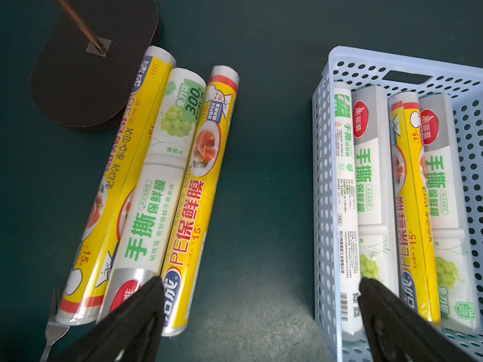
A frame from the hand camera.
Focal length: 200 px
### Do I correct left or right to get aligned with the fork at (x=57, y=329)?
Left, I think.

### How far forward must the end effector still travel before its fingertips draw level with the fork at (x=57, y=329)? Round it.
Still 7 centimetres.

